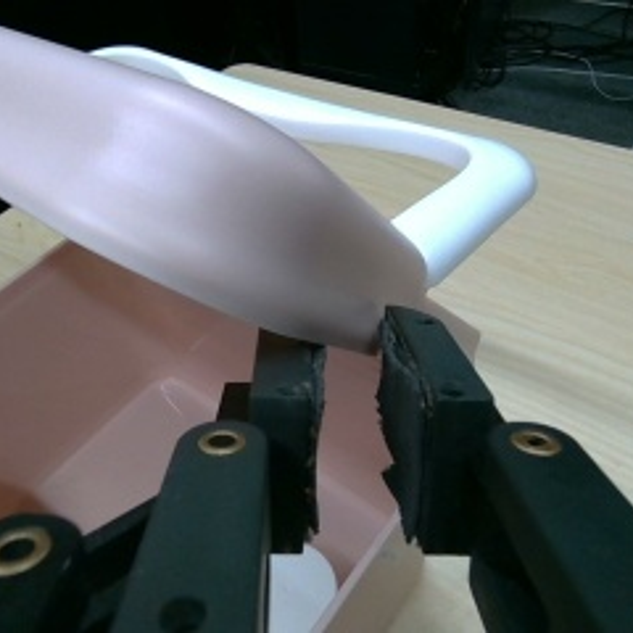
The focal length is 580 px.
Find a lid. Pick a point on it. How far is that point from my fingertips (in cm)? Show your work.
Where the fingertips would meet: pixel (342, 349), depth ≈ 11.2 cm
Lid: pixel (135, 170), depth ≈ 7.6 cm
Ahead = object depth - fingertip depth = 7.6 - 11.2 = -3.6 cm
Right of the fingertips ≈ -3.0 cm
Down from the fingertips ≈ -2.6 cm
Total distance = √(ahead² + right² + down²) = √((-3.6)² + (-3.0)² + (-2.6)²) = 5.4 cm
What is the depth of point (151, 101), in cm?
7.7
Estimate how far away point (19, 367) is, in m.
0.297
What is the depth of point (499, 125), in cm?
54.5
